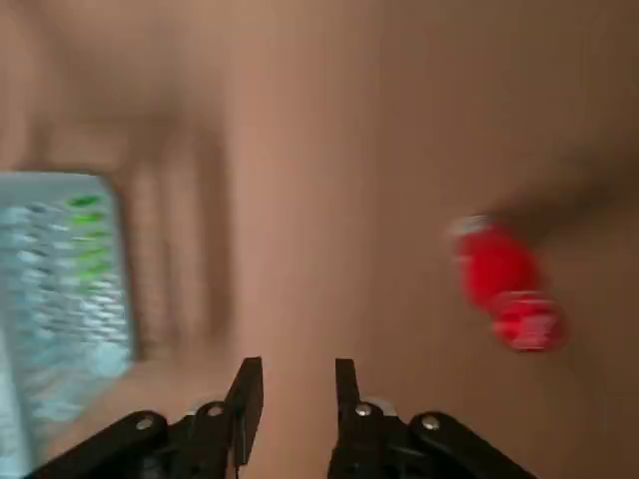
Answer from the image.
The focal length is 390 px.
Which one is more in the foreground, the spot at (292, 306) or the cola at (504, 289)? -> The cola at (504, 289).
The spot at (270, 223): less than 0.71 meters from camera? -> Yes.
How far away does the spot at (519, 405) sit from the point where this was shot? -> About 0.40 meters.
